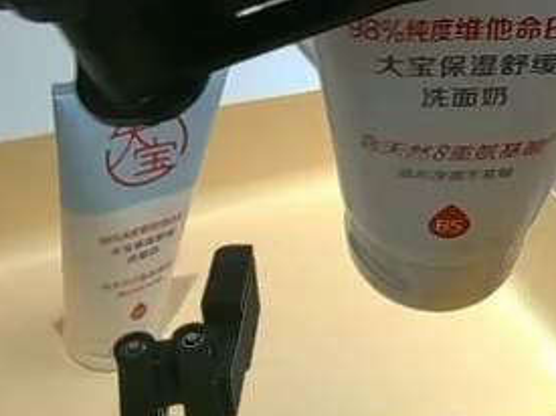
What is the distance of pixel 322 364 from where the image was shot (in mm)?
453

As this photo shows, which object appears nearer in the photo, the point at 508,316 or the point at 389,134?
the point at 389,134

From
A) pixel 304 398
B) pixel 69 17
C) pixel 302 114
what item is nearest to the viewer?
pixel 69 17

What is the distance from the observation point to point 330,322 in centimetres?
47.4

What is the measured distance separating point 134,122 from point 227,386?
4.5cm

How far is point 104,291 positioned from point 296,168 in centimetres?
19.7

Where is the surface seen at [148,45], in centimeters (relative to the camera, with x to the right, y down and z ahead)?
(-1.8, -2.3, 11.1)

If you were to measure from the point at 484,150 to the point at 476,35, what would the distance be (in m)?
0.022

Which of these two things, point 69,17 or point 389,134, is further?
point 389,134

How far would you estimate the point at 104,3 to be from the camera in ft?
0.331

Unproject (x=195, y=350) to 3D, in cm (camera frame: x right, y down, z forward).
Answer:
(-1.3, 2.3, 13.6)

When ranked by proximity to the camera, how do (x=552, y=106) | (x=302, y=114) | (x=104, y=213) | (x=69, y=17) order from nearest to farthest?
(x=69, y=17), (x=552, y=106), (x=104, y=213), (x=302, y=114)

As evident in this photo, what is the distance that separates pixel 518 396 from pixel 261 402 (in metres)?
0.150

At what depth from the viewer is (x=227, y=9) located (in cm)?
11.3

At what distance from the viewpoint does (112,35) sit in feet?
0.348

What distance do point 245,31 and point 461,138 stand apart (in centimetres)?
5.1

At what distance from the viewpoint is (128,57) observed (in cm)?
11.1

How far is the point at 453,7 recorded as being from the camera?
13.8cm

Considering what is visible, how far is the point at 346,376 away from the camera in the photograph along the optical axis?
17.73 inches

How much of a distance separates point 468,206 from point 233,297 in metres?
0.052

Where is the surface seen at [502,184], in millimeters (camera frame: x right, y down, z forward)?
(45, -5, 156)

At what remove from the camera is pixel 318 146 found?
0.540 metres

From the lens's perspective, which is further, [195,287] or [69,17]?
[195,287]
